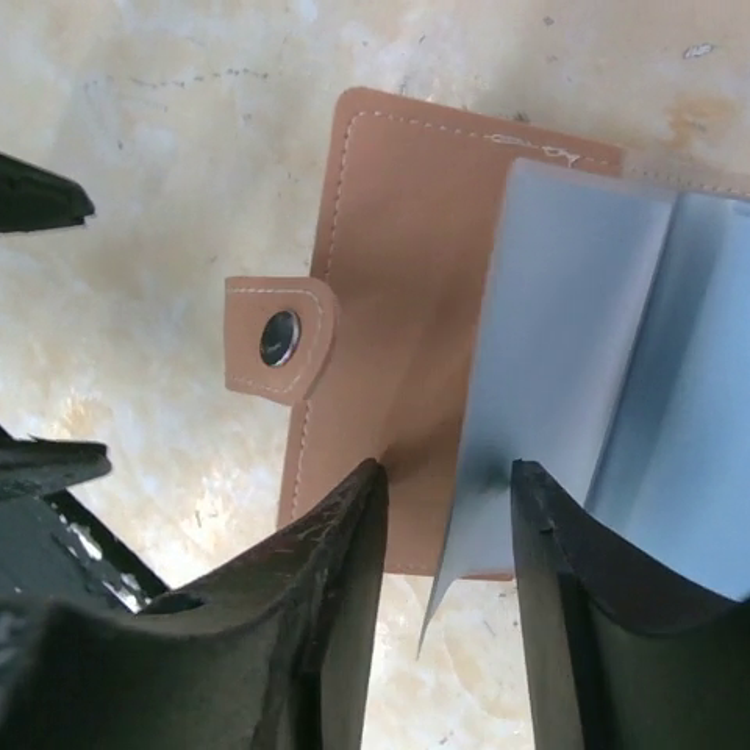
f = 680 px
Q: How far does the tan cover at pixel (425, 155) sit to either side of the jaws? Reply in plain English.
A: The side offset from the fingertips to the tan cover works out to 0.2 inches left.
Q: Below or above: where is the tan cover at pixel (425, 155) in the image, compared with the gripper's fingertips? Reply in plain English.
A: In the image, the tan cover at pixel (425, 155) is above the gripper's fingertips.
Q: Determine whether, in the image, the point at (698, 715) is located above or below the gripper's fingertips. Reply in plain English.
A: The point at (698, 715) appears below the gripper's fingertips in the image.
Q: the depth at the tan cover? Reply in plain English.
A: The camera depth at the tan cover is 5.4 inches.
